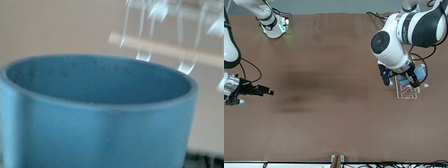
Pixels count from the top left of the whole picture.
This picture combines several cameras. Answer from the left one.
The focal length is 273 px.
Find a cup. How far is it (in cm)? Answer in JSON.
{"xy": [97, 139], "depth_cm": 9.7}
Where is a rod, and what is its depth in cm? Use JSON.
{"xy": [197, 54], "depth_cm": 35.8}
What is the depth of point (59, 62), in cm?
15.4
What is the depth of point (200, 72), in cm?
66.3
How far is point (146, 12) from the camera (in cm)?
54.4
